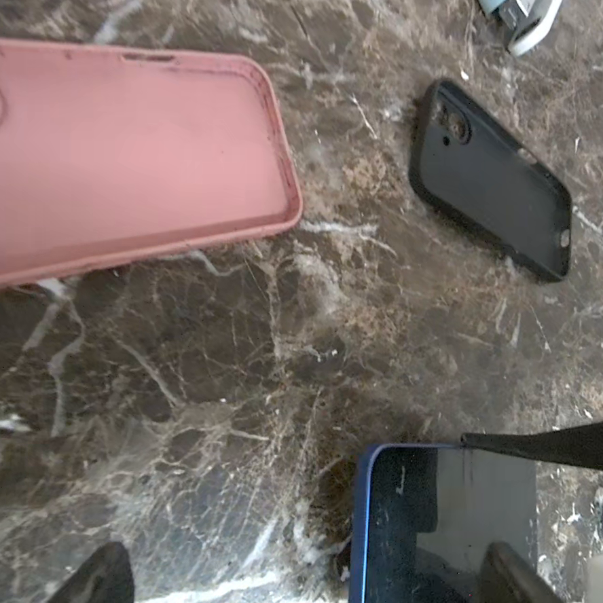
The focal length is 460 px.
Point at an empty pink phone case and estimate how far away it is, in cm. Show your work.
Pixel: (61, 161)
Opposite edges: (41, 42), (86, 272)
Size in the image = sqrt((86 - 41)^2 + (272 - 42)^2) = 234 px
Physical size: about 7.9 cm
Depth = focal length * physical size / size in the image = 460 * 7.9 / 234 = 15.5 cm
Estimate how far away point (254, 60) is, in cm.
21.7
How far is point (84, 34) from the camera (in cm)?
17.7
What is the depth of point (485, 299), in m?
0.281
